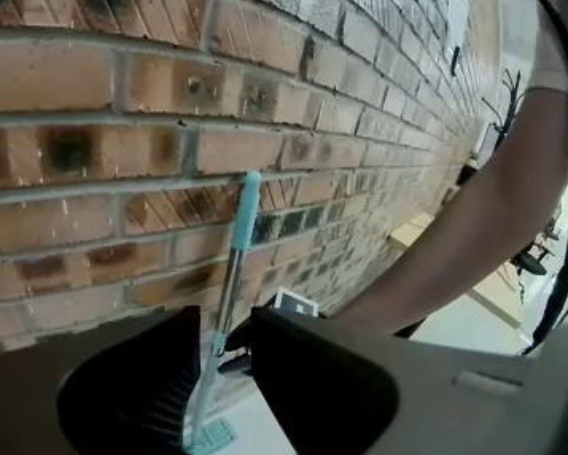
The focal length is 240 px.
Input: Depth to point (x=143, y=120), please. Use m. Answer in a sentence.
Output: Looking through the camera, point (x=143, y=120) is about 0.160 m away.
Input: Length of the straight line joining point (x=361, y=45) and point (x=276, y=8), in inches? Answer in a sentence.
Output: The straight-line distance between point (x=361, y=45) and point (x=276, y=8) is 7.0 in.
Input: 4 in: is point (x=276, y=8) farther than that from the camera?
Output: yes
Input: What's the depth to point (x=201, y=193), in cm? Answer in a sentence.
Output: Looking through the camera, point (x=201, y=193) is about 24.4 cm away.
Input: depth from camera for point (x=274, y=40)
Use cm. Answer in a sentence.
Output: From the lens, point (x=274, y=40) is about 20.2 cm away.
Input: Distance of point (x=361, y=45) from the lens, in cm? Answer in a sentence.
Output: From where the picture was taken, point (x=361, y=45) is about 30.0 cm away.
